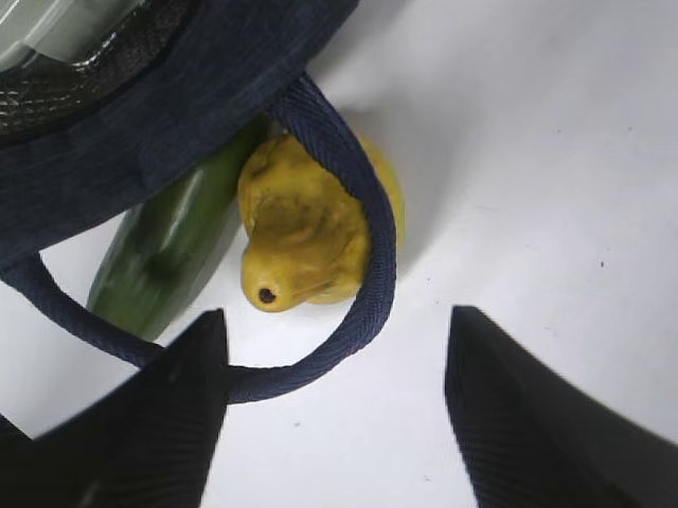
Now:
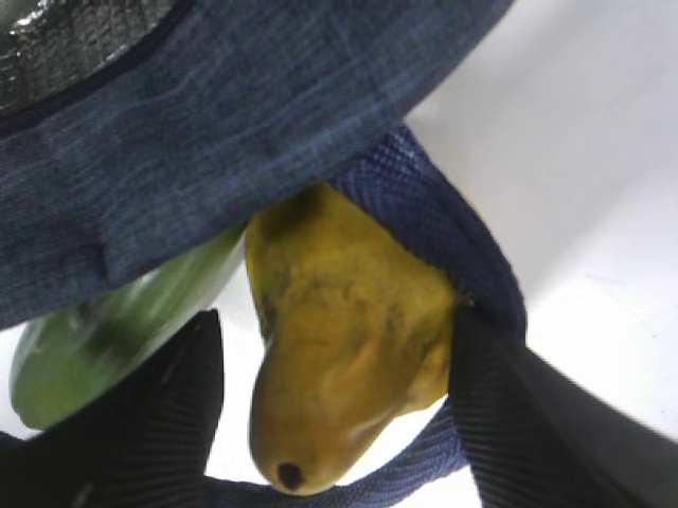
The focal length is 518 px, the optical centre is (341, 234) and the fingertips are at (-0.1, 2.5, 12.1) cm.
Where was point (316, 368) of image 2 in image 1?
[277, 237]
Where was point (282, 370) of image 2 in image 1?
[257, 239]
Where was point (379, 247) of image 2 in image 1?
[316, 175]
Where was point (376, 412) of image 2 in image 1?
[315, 261]
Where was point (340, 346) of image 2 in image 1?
[292, 227]
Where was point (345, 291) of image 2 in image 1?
[296, 200]
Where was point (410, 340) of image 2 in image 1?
[337, 227]
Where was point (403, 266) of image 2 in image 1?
[330, 186]
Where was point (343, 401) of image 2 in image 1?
[294, 252]
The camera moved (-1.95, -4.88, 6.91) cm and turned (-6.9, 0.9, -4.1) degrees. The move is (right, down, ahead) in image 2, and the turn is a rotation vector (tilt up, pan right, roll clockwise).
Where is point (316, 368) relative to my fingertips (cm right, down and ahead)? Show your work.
Match in image 1: (277, 237)
Lens distortion: small
With the camera's turn undone = (277, 237) rotated by (6.9, -0.9, 4.1) degrees = (270, 169)
Parallax in y = 169 - 368 = -199 px
Pixels from centre = 169 - 234 = -65 px
Depth = (focal length * move down - pixels from centre * move ahead) / parallax = (518 * (-4.88) - (-65) * 6.91) / (-199) = (-2527.84 - (-449.15)) / (-199) = -2078.69 / (-199) = 10.4 cm
Right of the camera = (x - centre x) * depth / focal length = (316 - 341) * 10.4 / 518 = -0.5 cm
Down from the camera = (y - centre y) * depth / focal length = (368 - 234) * 10.4 / 518 = 2.7 cm
Offset = (right, down, depth) - fingertips = (-0.5, 2.7, 10.4) - (-0.1, 2.5, 12.1) = (-0.4, 0.2, -1.7) cm
Between the fingers? yes
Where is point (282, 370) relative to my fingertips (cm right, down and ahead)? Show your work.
Match in image 1: (257, 239)
Lens distortion: small
With the camera's turn undone = (257, 239) rotated by (6.9, -0.9, 4.1) degrees = (250, 170)
Parallax in y = 170 - 370 = -200 px
Pixels from centre = 170 - 234 = -64 px
Depth = (focal length * move down - pixels from centre * move ahead) / parallax = (518 * (-4.88) - (-64) * 6.91) / (-200) = (-2527.84 - (-442.24)) / (-200) = -2085.6 / (-200) = 10.4 cm
Right of the camera = (x - centre x) * depth / focal length = (282 - 341) * 10.4 / 518 = -1.2 cm
Down from the camera = (y - centre y) * depth / focal length = (370 - 234) * 10.4 / 518 = 2.7 cm
Offset = (right, down, depth) - fingertips = (-1.2, 2.7, 10.4) - (-0.1, 2.5, 12.1) = (-1.1, 0.2, -1.7) cm
Between the fingers? yes
